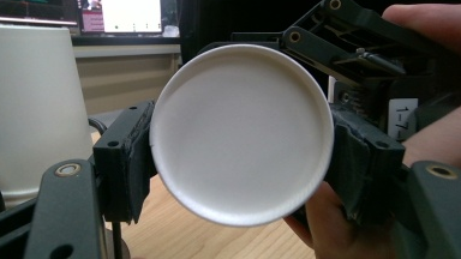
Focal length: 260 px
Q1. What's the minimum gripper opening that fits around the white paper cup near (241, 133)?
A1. 59 millimeters

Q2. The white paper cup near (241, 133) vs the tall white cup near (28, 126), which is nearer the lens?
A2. the white paper cup

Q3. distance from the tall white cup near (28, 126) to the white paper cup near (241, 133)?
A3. 123 millimeters

